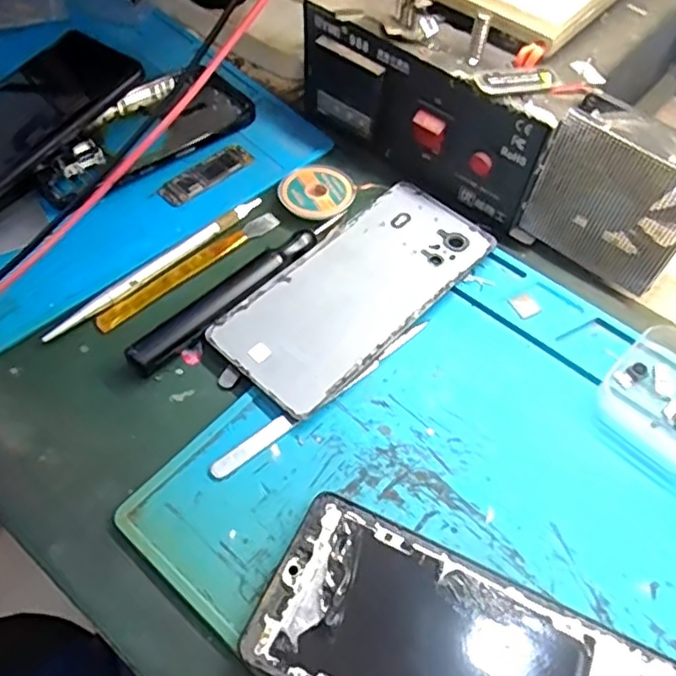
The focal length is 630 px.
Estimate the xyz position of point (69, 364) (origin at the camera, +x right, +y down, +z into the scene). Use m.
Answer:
(-0.137, 0.014, 0.323)

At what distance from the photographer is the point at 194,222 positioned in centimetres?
37.3

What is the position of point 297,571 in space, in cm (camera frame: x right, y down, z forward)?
(-1.7, 9.6, 26.2)

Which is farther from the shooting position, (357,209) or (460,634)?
(357,209)

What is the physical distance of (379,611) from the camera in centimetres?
25.2

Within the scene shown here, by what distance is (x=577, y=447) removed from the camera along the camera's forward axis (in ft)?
0.99

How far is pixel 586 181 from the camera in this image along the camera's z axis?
1.100ft

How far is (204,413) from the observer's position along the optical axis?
0.31 meters

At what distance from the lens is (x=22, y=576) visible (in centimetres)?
96.7

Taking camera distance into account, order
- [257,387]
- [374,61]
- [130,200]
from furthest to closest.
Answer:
[130,200] > [374,61] > [257,387]

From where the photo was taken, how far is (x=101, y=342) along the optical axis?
331mm

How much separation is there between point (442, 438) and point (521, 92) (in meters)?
0.17

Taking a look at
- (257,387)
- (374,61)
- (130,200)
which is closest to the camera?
(257,387)

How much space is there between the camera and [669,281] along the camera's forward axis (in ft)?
1.20

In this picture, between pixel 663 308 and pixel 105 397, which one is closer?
pixel 105 397

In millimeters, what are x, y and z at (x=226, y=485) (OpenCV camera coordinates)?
(-51, 67, 289)

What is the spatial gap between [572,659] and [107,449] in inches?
8.55

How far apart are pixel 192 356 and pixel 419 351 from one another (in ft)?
0.38

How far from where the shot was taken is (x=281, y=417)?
30.4cm

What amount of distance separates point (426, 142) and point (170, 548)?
0.25 meters

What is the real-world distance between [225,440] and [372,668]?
0.385ft

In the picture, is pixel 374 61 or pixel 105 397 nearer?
pixel 105 397

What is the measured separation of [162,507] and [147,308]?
11.3 centimetres
